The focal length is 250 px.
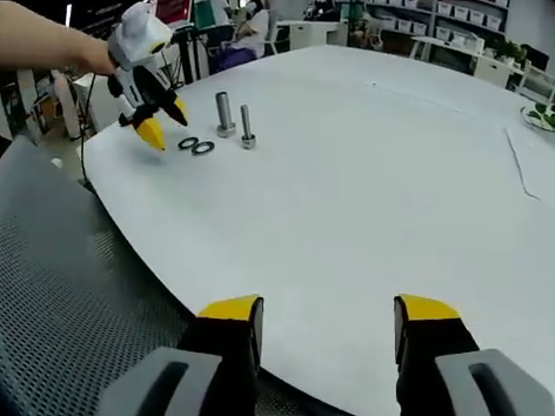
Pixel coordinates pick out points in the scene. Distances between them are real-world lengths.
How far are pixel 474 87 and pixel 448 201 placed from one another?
0.707 meters

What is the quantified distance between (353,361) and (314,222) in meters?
0.131

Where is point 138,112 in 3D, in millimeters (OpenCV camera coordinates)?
(-192, -121, 276)

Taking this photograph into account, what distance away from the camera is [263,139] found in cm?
35.2

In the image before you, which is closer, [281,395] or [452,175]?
[281,395]

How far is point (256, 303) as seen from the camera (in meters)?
0.103

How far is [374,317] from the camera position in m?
0.158

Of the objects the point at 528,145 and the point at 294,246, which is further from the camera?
the point at 528,145

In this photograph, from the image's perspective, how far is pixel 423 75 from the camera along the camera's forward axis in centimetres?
61.4

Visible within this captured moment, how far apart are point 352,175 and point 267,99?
0.293 meters

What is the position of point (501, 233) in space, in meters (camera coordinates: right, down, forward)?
(0.236, 0.034, 0.184)

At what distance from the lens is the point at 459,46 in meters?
1.904

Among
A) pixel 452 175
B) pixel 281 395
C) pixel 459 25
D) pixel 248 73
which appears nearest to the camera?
pixel 281 395

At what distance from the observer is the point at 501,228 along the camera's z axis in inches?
7.42

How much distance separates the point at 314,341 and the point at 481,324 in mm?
134

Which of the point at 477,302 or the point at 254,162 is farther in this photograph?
the point at 254,162

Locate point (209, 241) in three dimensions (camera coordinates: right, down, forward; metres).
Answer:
(-0.064, 0.032, 0.227)

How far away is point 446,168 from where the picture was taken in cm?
27.0

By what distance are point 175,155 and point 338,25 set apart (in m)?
4.198

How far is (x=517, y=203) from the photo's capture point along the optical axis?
0.677 ft

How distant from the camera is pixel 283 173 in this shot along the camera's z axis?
0.290m

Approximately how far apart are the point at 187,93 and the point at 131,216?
1.469ft

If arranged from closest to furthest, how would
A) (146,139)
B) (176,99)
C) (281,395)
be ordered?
(281,395), (146,139), (176,99)
